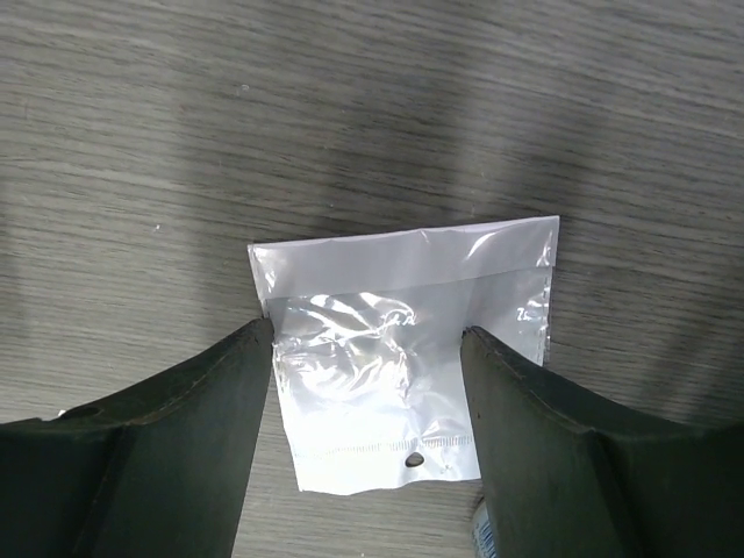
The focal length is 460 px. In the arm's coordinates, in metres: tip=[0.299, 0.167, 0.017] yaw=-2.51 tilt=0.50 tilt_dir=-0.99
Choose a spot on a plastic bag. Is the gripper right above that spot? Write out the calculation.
Plastic bag: at (370, 313)
Where the gripper would land: (365, 331)
Offset right in the picture ≈ 0.002 m
Offset up in the picture ≈ 0.007 m
Picture right, in the arm's axes = (cos(yaw), sin(yaw)) = (cos(-2.51), sin(-2.51)) = (-0.807, -0.590)
Picture up, in the arm's axes = (-sin(yaw), cos(yaw)) = (0.590, -0.807)
Move = offset right × picture right + offset up × picture up = 0.002 × (-0.807, -0.590) + 0.007 × (0.590, -0.807) = (0.003, -0.007) m
Goal = tip + move = (0.299, 0.167) + (0.003, -0.007) = (0.302, 0.160) m
Length of the move = √(0.003² + (-0.007)²) = 0.008 m
Lined up (within 0.02 m)? 0.008 < 0.02, so yes
